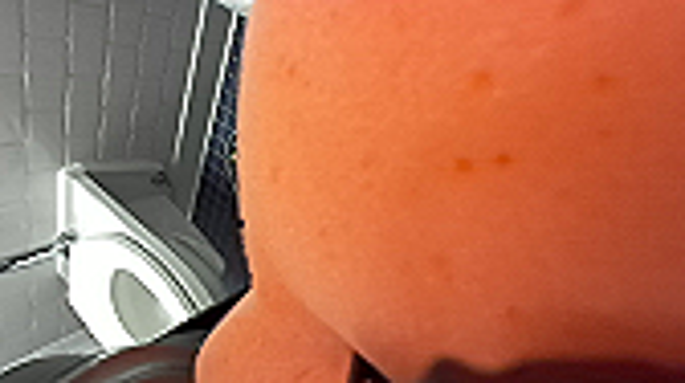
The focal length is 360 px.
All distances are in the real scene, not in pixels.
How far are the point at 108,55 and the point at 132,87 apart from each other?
0.108 meters

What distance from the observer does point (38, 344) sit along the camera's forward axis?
120.6cm

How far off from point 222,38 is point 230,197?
1.735 ft

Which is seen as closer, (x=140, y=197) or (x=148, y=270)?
(x=148, y=270)

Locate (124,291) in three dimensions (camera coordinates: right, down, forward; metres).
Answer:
(-0.593, 0.275, 1.009)

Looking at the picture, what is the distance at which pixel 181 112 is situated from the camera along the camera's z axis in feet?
3.979

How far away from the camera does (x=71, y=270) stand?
105.5 centimetres

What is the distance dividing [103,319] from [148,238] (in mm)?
352

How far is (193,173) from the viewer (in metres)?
1.331

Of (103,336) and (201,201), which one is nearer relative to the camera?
(103,336)

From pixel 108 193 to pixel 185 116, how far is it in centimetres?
34.7

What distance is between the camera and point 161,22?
1.059 m

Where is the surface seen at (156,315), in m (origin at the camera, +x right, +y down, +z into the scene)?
(-0.514, 0.355, 1.038)

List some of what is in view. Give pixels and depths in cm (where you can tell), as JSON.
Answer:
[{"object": "orange-red sponge", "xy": [458, 185]}, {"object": "toilet", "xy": [116, 270], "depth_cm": 96.1}]

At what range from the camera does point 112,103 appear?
103.1 cm

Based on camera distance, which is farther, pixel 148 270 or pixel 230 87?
pixel 230 87

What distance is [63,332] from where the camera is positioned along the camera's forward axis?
4.139 feet

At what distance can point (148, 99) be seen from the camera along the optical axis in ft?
3.648
